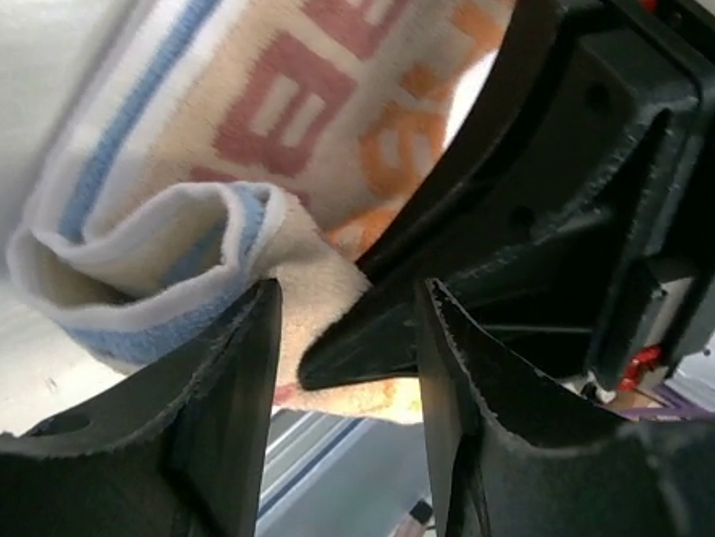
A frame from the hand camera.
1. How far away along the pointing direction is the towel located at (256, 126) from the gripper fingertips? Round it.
Something like 0.04 m.
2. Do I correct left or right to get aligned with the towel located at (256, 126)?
Confirmed: left.
